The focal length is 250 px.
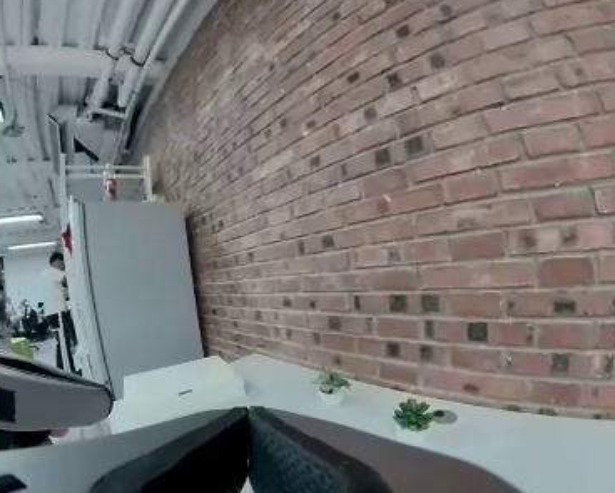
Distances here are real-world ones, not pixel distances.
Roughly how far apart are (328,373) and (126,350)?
37.02 inches

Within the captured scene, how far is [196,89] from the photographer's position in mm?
1260

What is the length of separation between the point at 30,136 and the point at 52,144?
1.562 ft

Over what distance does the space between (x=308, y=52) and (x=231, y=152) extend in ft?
1.663

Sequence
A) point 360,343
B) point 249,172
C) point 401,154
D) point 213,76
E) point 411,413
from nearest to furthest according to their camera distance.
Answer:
point 411,413, point 401,154, point 360,343, point 249,172, point 213,76

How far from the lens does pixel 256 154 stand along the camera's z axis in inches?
37.13

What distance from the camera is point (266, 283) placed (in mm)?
936

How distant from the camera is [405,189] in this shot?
604 mm

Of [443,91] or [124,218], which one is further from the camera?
[124,218]

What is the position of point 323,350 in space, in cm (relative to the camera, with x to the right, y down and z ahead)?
(5.9, 32.4, 76.6)

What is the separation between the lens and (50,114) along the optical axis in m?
1.510

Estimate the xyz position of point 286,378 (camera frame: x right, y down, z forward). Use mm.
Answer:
(-53, 418, 737)

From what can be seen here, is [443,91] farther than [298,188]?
No

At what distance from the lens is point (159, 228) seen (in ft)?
3.682

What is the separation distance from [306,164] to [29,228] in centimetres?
458.8

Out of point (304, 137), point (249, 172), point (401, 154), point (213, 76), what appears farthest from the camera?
point (213, 76)

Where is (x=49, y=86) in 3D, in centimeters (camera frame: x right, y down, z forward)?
(-218.6, -160.7, 138.1)

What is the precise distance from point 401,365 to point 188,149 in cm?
146.8

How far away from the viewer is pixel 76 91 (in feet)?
5.287

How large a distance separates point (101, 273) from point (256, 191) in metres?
0.776

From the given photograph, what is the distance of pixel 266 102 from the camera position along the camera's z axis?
0.894m

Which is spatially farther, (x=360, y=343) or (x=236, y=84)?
(x=236, y=84)

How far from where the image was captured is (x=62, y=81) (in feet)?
4.696
